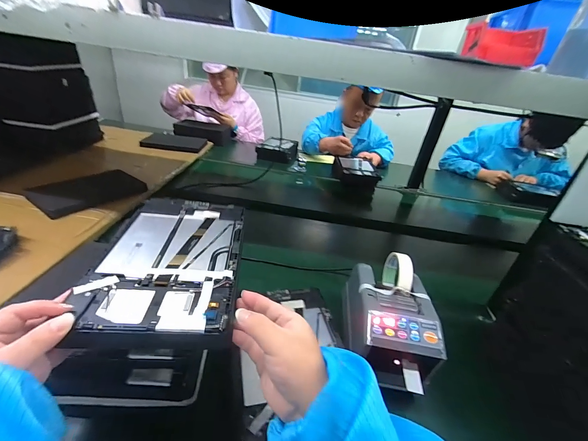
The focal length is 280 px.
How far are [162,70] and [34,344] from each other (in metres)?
2.467

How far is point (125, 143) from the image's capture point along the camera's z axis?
1.197m

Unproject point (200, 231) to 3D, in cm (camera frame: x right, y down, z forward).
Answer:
(-12.7, 1.5, 38.4)

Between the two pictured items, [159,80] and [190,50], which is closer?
[190,50]

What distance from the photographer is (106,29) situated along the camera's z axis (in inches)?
16.72

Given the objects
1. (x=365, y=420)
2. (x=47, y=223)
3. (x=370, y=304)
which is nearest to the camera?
(x=365, y=420)

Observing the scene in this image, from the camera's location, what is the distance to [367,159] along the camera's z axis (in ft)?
4.154

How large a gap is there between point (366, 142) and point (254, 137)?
0.631 meters

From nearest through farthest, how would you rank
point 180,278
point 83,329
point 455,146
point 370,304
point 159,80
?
point 83,329 < point 180,278 < point 370,304 < point 455,146 < point 159,80

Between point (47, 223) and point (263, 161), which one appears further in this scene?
point (263, 161)

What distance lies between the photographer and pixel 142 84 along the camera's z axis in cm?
219.6

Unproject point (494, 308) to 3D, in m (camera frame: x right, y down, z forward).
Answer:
(0.400, 0.175, 0.561)

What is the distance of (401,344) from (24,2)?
2.365ft

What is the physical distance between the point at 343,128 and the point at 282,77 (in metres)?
1.090

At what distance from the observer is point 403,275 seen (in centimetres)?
45.7

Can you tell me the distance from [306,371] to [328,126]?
1.358m

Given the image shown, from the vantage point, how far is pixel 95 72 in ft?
6.694

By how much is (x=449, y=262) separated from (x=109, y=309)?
6.149 ft

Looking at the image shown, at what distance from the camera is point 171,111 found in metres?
1.440

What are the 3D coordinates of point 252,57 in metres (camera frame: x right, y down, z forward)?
(-0.065, -0.255, 0.438)

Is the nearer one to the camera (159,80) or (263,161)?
(263,161)

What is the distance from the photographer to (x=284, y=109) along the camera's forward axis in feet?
6.671

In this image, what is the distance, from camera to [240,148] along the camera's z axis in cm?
151.5
